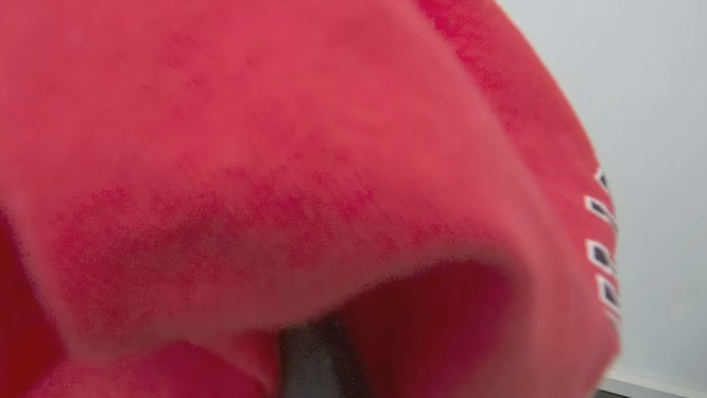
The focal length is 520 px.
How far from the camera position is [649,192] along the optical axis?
1.948 feet

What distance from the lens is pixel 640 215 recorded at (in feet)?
2.001

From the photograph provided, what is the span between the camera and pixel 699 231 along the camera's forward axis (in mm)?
596

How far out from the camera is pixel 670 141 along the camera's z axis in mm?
560

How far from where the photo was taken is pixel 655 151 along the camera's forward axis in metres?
0.571

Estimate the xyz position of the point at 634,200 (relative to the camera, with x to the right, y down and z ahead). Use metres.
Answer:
(0.294, 0.000, 0.603)

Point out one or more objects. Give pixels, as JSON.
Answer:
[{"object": "red garment", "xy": [140, 117]}]

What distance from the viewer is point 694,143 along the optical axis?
55.3 centimetres

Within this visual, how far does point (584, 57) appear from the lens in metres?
0.548

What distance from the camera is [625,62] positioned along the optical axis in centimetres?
53.7
